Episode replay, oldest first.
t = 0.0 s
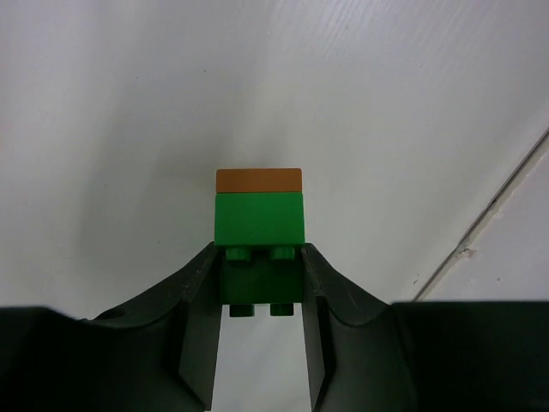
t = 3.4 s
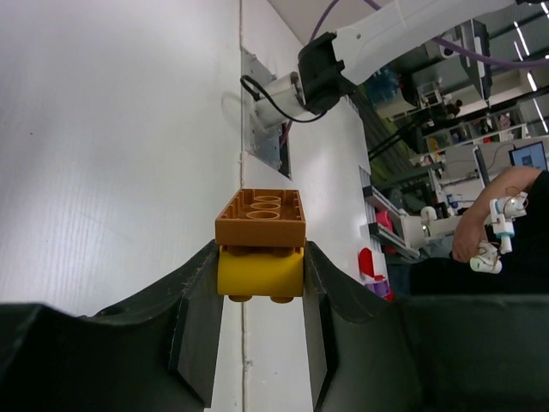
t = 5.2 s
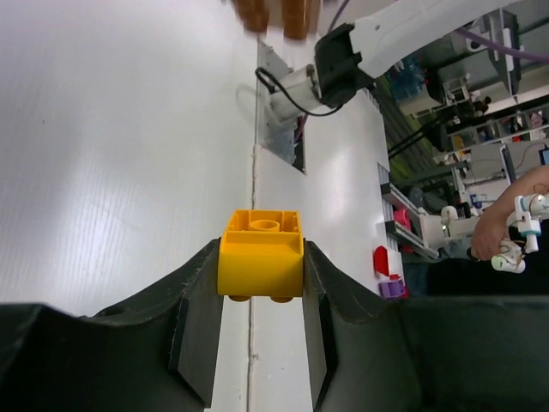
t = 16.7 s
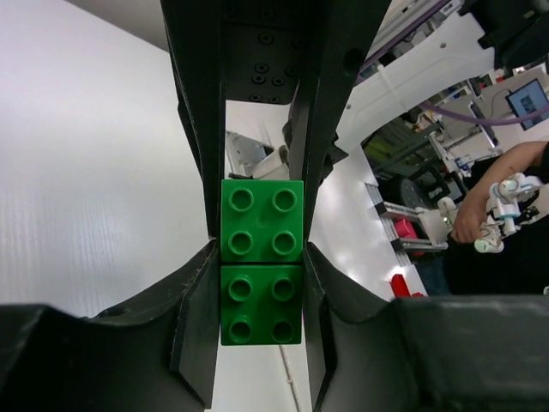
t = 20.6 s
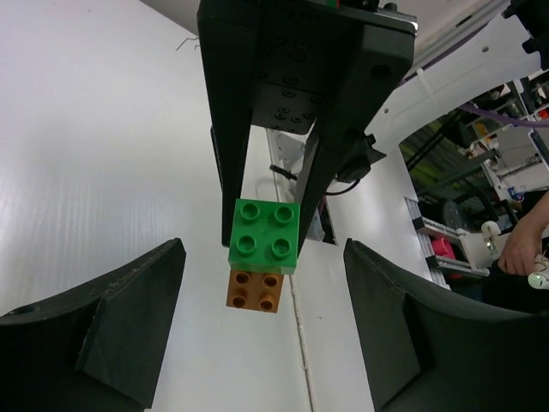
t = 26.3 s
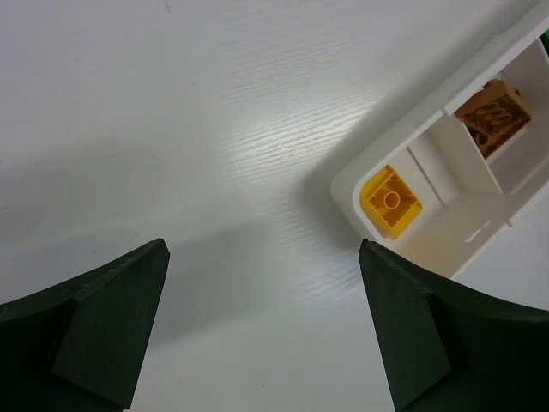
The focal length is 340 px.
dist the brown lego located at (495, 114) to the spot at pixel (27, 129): 33.4 centimetres
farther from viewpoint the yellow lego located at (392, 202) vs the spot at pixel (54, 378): the yellow lego located at (392, 202)
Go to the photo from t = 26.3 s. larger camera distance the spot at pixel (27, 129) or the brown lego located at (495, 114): the brown lego located at (495, 114)
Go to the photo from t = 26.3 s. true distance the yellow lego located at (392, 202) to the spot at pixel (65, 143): 22.4 centimetres
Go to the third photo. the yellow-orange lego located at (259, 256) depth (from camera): 12.0 centimetres
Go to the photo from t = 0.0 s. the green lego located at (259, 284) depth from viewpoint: 12.8 centimetres
